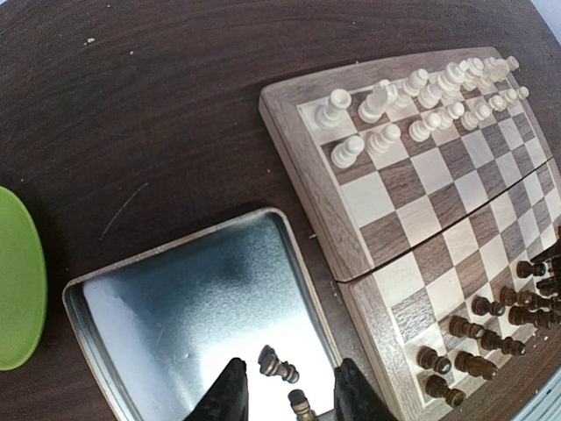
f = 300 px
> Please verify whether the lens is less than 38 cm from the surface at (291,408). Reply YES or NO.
YES
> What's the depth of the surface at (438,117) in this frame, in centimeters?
17.9 cm
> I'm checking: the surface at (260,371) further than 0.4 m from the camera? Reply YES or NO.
NO
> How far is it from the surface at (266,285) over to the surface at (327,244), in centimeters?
5.0 cm
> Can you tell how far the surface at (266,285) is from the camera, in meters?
0.196 m
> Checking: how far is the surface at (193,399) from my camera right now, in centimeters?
17.7 cm
